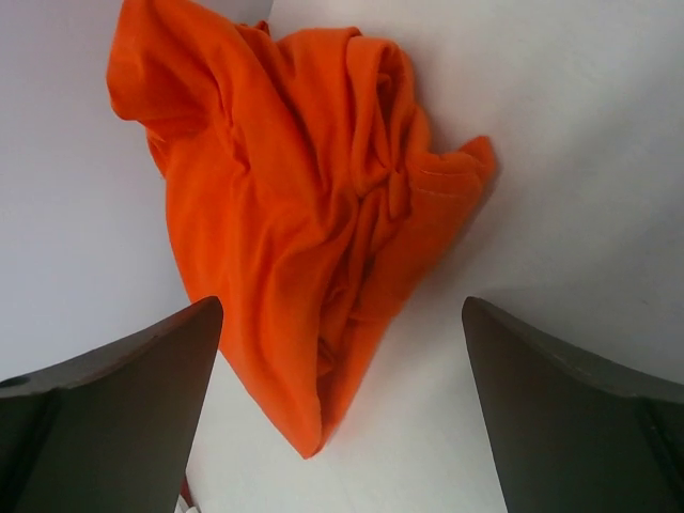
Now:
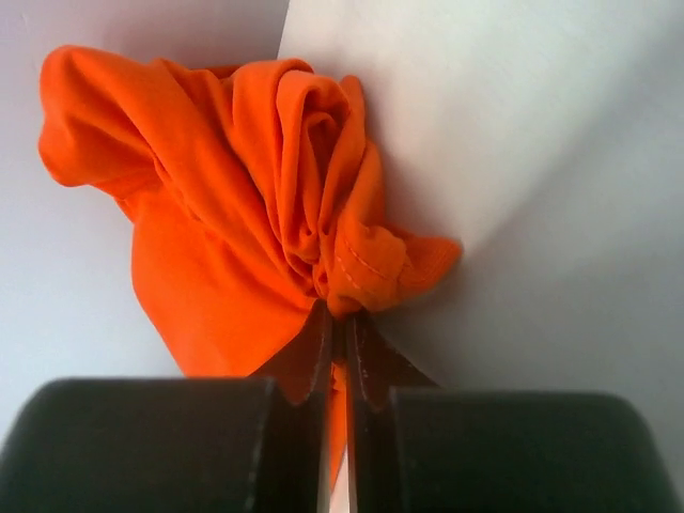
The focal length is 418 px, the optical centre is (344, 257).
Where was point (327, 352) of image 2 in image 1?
on the gripper
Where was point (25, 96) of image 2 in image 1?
[58, 63]
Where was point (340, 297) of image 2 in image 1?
moved
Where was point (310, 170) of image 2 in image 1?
moved
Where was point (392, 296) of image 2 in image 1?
moved
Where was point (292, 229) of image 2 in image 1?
moved
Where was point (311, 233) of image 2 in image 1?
moved
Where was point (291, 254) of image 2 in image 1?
moved
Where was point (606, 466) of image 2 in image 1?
on the gripper
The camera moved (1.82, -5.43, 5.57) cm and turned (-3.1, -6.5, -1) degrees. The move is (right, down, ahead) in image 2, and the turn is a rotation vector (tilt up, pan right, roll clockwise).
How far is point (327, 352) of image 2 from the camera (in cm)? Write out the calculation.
Same point in image 1: it moves with the camera, so can't triangulate
Estimated depth: about 9.8 cm
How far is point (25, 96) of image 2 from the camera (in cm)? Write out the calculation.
Same point in image 1: (58, 63)
Lens distortion: small
With the camera's turn undone = (58, 63) rotated by (3.1, 6.5, 1) degrees = (120, 45)
Parallax in x = 120 - 25 = 95 px
Pixels from centre = 120 - 344 = -224 px
Depth = (focal length * move right - pixels from centre * move ahead) / parallax = (418 * 1.82 - (-224) * 5.57) / 95 = (760.76 - (-1247.68)) / 95 = 2008.44 / 95 = 21.1 cm
